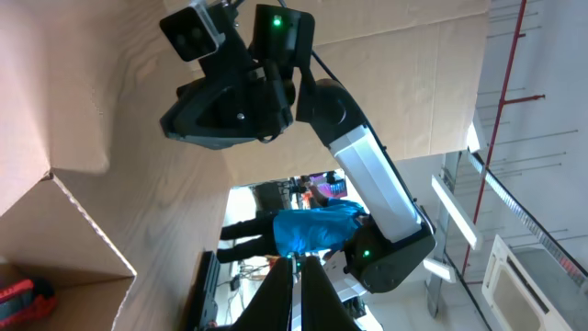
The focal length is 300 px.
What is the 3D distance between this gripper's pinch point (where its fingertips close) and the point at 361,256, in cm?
36.1

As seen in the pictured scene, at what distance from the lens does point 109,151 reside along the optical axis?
1.431ft

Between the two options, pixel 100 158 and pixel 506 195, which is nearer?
pixel 100 158

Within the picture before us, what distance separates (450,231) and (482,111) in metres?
2.253

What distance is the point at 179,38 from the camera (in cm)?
25.9

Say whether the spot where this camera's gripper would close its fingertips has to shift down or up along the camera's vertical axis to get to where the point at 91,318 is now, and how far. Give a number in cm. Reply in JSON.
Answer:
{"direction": "down", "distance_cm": 11.6}

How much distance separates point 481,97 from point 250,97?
11.425 ft

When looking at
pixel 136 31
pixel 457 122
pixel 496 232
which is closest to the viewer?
pixel 136 31

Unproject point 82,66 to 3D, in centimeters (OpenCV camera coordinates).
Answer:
(-29.7, -13.8, 41.0)

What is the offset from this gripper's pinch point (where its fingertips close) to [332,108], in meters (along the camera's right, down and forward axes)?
(0.042, -0.098, 0.245)

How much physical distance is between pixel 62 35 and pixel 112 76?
0.093m

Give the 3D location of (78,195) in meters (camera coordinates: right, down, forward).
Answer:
(-0.270, 0.037, 0.367)

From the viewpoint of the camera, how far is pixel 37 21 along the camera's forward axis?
1.147 ft

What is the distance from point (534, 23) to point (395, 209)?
338.8cm

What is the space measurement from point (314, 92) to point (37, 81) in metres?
0.316

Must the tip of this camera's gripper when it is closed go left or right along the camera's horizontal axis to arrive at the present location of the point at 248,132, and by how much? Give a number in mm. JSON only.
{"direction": "left", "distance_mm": 42}

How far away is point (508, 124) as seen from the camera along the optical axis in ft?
10.793

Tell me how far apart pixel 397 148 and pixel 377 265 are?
0.595m

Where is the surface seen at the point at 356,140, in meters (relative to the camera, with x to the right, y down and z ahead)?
(0.073, -0.031, 0.363)

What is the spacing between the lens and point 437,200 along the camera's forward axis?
4665 millimetres

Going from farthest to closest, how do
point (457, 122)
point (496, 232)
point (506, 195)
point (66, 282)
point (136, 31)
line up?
point (496, 232)
point (506, 195)
point (457, 122)
point (136, 31)
point (66, 282)

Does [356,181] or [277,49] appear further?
[356,181]

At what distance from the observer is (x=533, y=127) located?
10.327ft

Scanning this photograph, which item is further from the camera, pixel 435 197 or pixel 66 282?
pixel 435 197

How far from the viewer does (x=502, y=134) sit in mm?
3427

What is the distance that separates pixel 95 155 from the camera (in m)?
0.406

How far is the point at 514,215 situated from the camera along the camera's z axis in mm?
3425
